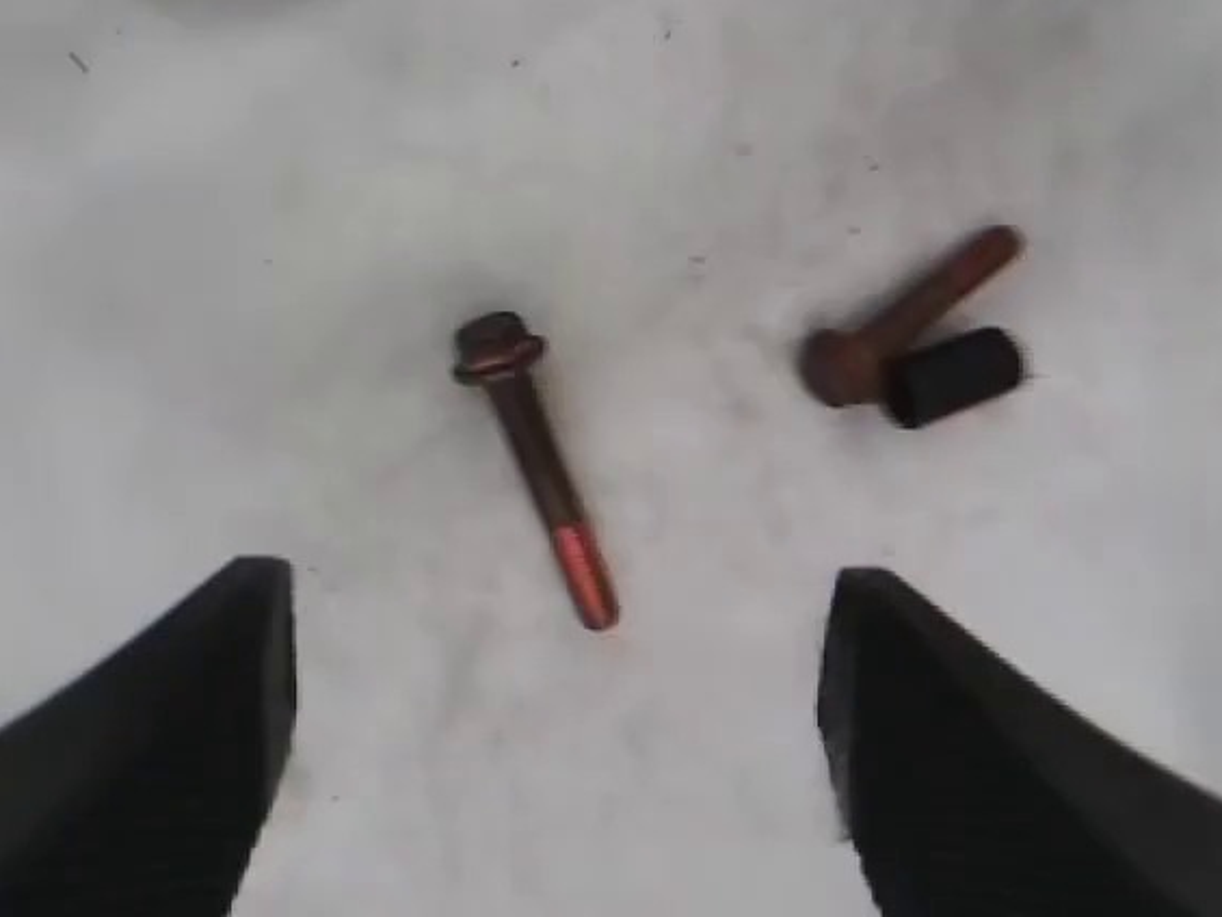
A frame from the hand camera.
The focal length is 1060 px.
[request] How much is the width of the black sleeve at pixel x=950, y=375 in centimeters? A rough figure will do. Just the number.
[reply] 2
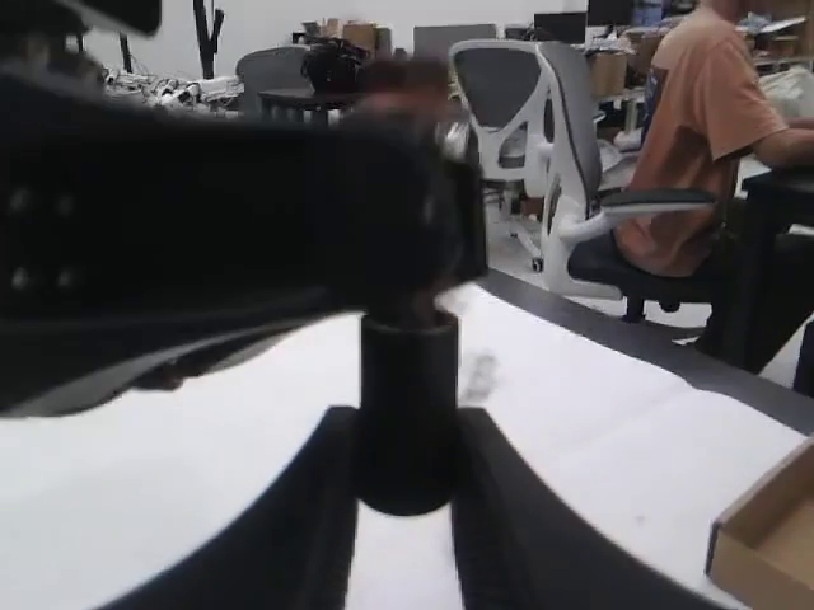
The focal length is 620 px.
[request] How much is the width of the sleeve at pixel x=407, y=402 in centimeters? A rough figure will do. Just the number.
[reply] 2
